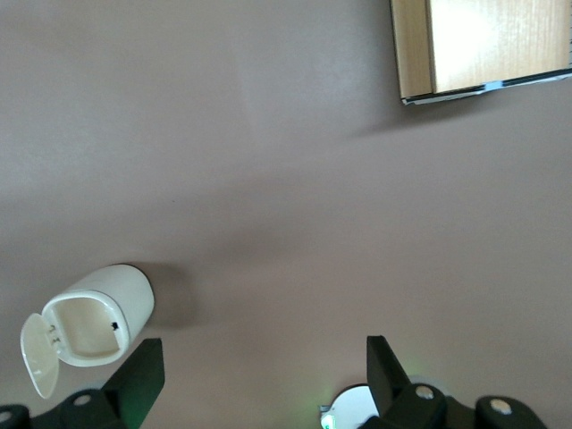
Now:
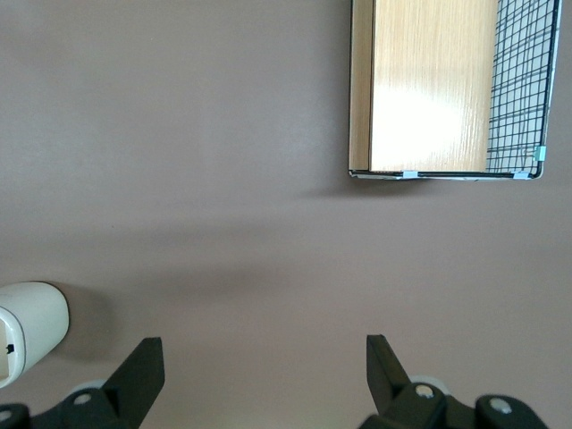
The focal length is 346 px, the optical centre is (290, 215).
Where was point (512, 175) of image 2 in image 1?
out of view
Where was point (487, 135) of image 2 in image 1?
[568, 23]
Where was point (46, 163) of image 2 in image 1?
[98, 150]
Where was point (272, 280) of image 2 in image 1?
[337, 226]
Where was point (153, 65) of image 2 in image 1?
[177, 26]
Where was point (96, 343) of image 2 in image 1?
[181, 311]
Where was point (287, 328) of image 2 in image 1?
[359, 270]
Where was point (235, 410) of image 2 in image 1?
[321, 353]
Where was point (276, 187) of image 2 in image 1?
[327, 131]
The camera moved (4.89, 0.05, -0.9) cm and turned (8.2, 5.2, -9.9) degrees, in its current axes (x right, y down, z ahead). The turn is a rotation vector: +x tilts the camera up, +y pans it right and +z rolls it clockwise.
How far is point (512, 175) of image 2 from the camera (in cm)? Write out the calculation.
In image 1: out of view, so can't triangulate
Depth ≈ 36.3 cm
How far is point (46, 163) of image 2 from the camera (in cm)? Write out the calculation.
In image 1: (98, 150)
Lens distortion: small
Without the rotation = (98, 150) rotated by (-8.2, -5.2, 9.9) degrees = (71, 162)
Parallax in x = 71 - 46 = 25 px
Pixels from centre = 71 - 290 = -219 px
Depth = (focal length * move right - pixels from centre * move ahead) / parallax = (346 * 4.89 - (-219) * (-0.9)) / 25 = (1691.94 - 197.1) / 25 = 1494.84 / 25 = 59.8 cm
